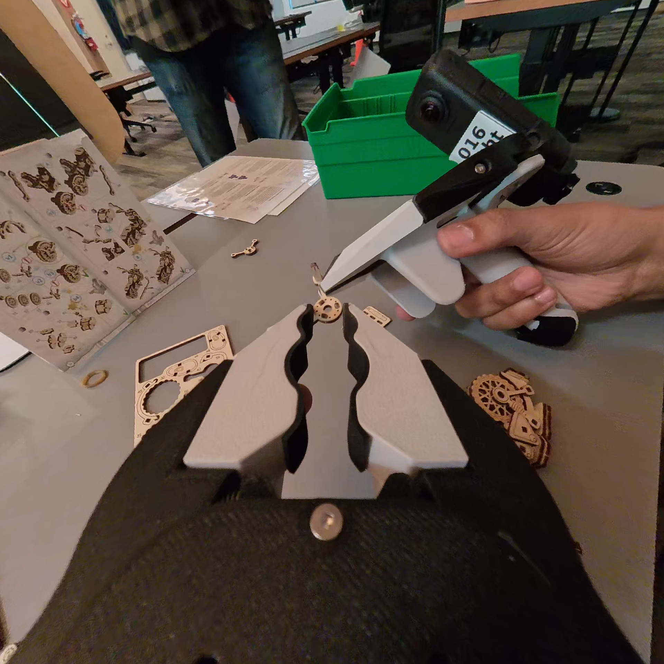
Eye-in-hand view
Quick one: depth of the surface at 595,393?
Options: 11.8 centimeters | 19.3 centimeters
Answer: 19.3 centimeters
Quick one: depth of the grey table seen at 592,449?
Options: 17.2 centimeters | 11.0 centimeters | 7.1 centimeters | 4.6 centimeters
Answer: 17.2 centimeters
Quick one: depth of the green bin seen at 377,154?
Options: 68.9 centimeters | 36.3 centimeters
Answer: 36.3 centimeters
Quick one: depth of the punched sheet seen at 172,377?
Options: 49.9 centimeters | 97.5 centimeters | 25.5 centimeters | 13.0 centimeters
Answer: 25.5 centimeters
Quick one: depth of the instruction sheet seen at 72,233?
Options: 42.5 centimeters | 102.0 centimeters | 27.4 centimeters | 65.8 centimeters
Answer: 27.4 centimeters
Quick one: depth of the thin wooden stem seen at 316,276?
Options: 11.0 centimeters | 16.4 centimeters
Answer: 16.4 centimeters
